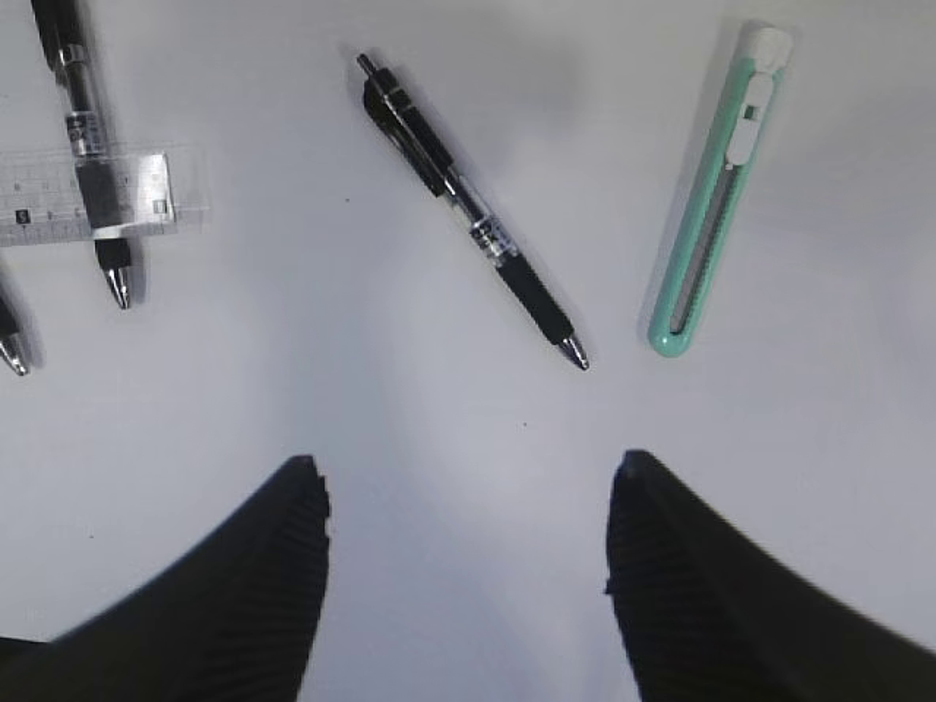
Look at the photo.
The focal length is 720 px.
Along the approach vector, what's the offset from the TCP to the black pen seen at (388, 106) (cm)? Number only.
17.5
You're looking through the wrist camera. How would you move to aim straight at the ruler seen at (40, 198) (cm)?
15.3 left, 0.5 up
Based on the wrist camera, what up or down move of the end effector aligns it with the black pen seen at (388, 106) (cm)?
3.7 up
What's the horizontal offset of the black pen seen at (388, 106) from the tool tip in this view (cm)?
2.4 left
Tell me the distance between the camera and the ruler seen at (40, 198). [cm] Number only.
26.7
